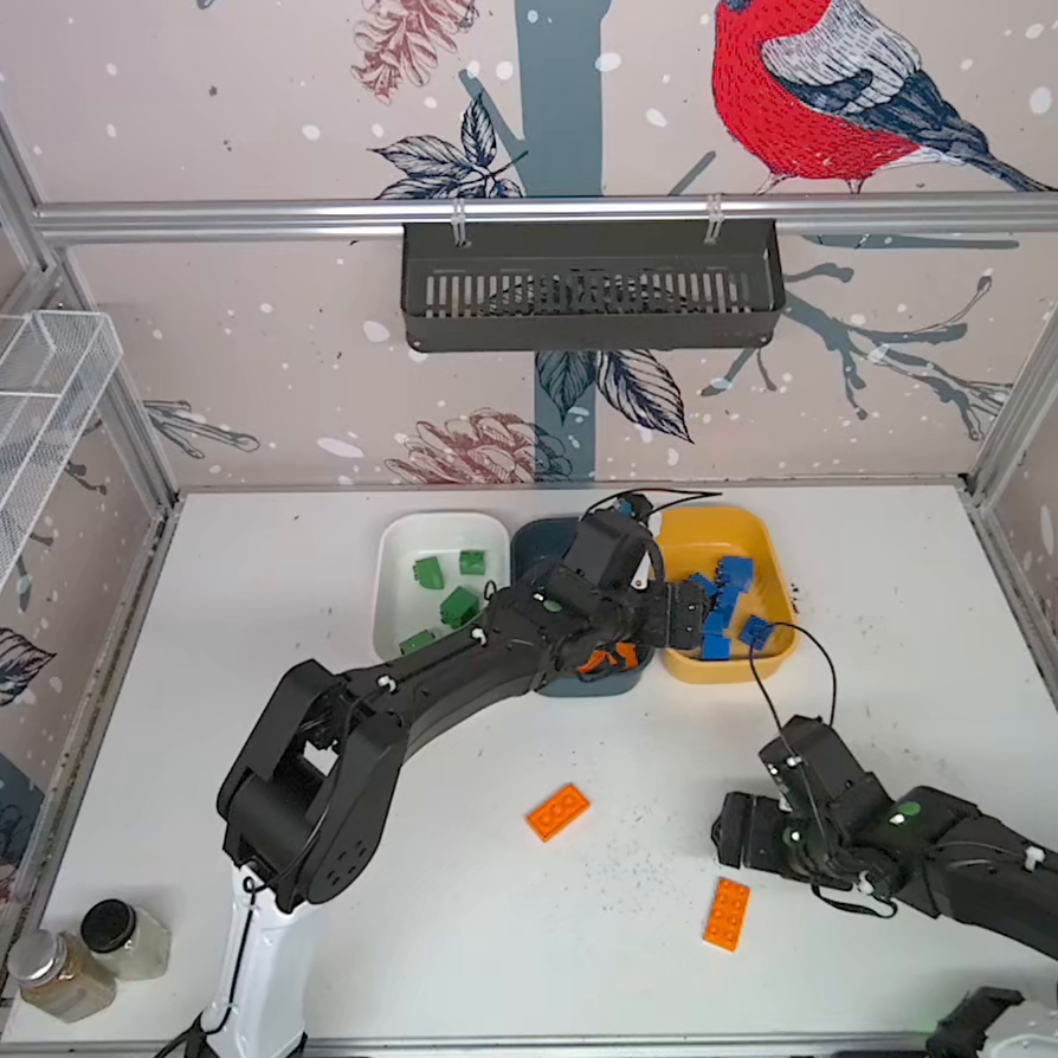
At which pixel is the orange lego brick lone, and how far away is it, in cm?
(730, 902), 85.6 cm
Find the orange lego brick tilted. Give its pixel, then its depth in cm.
(566, 806), 92.0 cm
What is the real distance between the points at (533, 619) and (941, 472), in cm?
86.4
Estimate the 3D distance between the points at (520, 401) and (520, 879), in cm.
62.0
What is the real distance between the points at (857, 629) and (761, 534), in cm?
16.6
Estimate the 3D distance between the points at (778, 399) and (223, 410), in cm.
76.1
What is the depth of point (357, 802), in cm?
51.1
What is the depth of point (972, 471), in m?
1.25
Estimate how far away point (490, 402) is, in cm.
117.9
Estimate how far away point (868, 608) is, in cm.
109.3
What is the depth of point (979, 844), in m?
0.56
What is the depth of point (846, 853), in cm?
65.0
